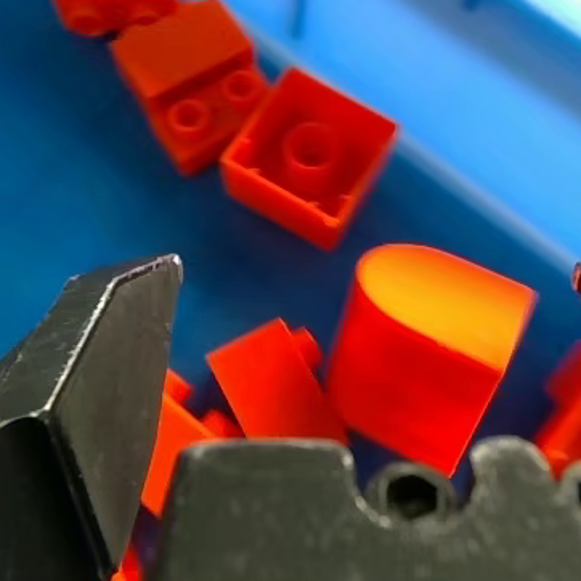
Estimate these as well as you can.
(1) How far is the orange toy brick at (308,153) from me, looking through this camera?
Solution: ~159 mm
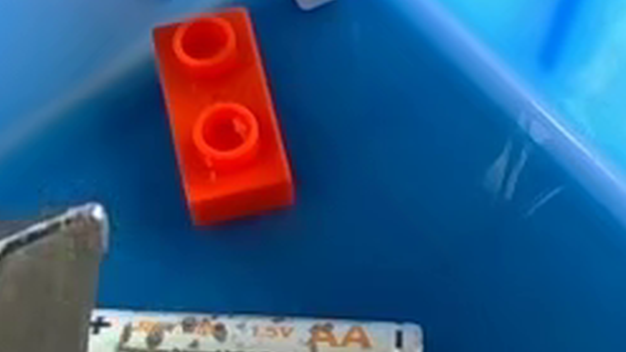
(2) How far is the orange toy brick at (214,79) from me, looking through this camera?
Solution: ~151 mm
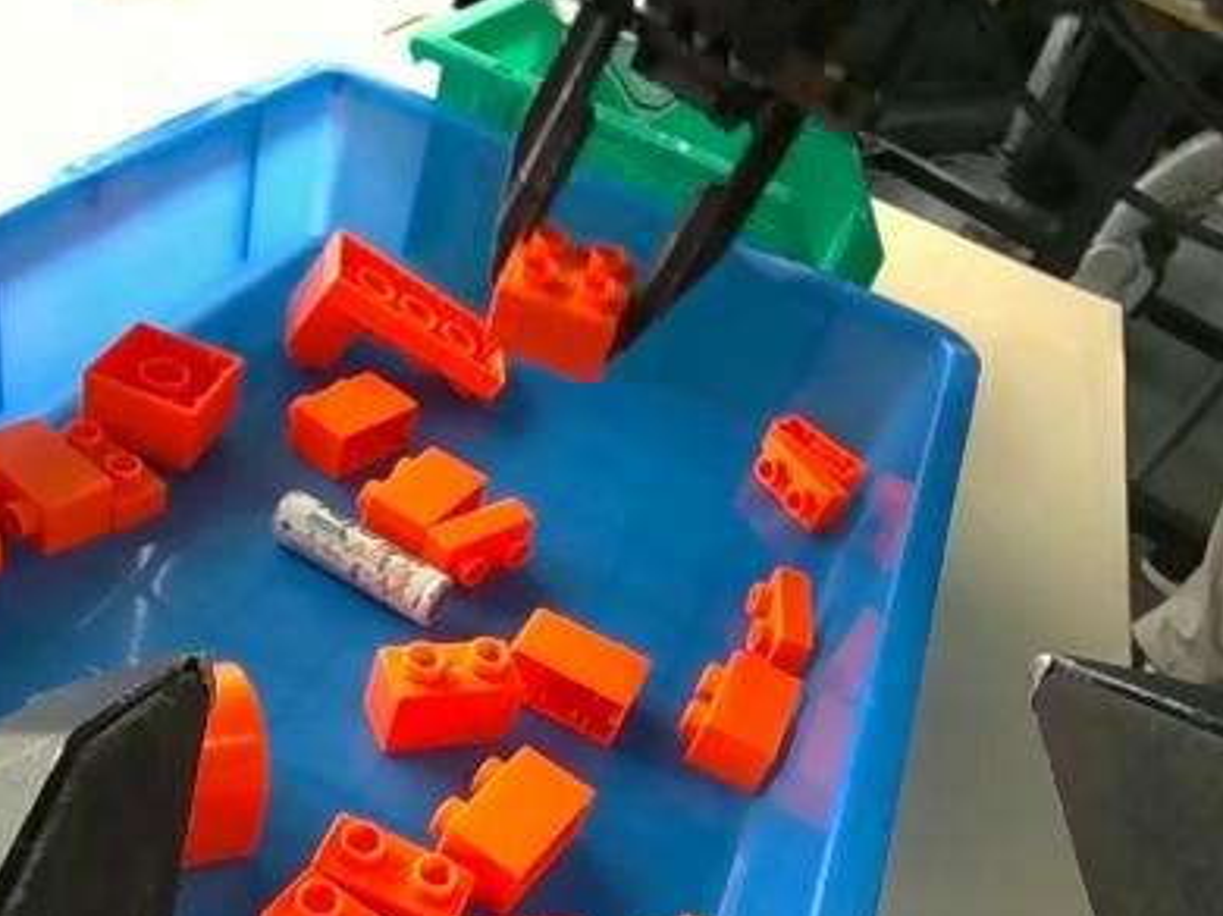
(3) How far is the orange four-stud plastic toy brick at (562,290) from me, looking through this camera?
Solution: ~330 mm
